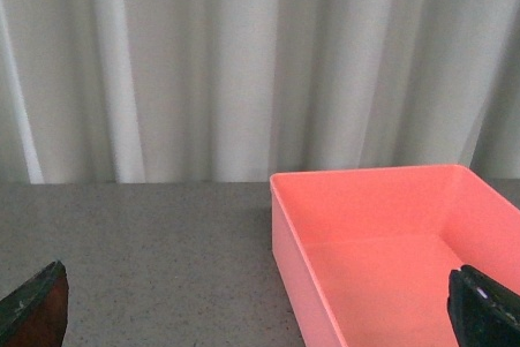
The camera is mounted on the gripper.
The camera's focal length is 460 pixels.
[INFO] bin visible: True
